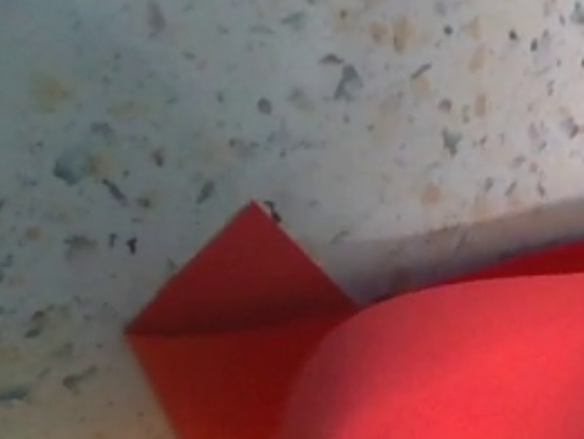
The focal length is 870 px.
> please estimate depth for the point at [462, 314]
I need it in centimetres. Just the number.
10.4
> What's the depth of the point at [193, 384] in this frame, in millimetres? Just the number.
93
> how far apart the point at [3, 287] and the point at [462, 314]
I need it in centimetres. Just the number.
5.3
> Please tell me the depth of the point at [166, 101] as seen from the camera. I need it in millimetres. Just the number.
79
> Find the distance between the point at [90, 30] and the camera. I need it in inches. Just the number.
2.9
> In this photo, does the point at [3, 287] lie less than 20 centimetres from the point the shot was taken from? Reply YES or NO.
YES.
